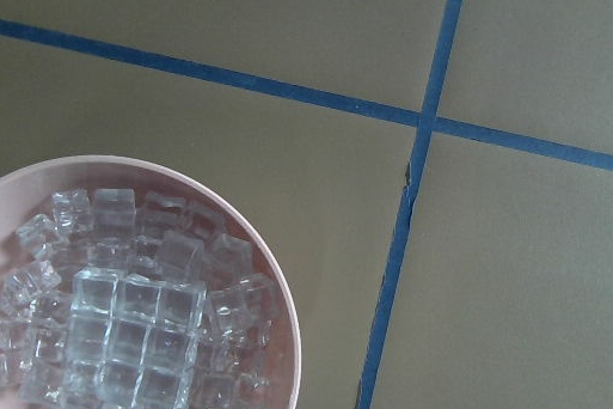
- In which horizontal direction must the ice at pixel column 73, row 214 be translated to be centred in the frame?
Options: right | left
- right
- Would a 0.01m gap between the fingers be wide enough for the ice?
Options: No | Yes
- No
